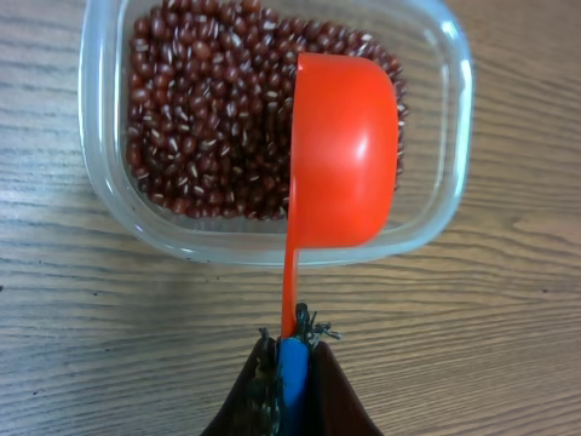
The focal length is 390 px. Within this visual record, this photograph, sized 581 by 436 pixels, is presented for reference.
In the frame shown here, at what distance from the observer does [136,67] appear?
15.1 cm

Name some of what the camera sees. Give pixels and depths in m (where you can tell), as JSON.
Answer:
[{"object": "clear tub", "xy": [102, 182]}, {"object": "orange scoop", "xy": [337, 153], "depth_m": 0.100}]

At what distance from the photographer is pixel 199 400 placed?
21.8 centimetres

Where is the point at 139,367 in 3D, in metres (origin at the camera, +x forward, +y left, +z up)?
(0.204, 0.077, -0.077)

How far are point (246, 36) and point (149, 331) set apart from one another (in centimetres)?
15.0

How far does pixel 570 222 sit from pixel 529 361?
12.6 cm

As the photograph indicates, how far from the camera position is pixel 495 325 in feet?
1.007

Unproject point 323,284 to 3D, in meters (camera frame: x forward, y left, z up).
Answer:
(0.241, -0.021, -0.040)

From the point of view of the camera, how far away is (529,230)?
0.312m

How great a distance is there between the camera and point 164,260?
0.204 m

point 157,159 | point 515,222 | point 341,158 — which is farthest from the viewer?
point 515,222

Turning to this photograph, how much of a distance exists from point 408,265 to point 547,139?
0.166 m

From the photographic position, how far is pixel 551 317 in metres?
0.335

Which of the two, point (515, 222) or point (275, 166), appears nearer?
point (275, 166)

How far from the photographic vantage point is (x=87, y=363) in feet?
0.639

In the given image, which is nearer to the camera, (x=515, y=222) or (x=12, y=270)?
(x=12, y=270)

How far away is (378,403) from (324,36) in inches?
9.17

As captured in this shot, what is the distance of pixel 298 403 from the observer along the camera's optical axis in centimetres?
7.1
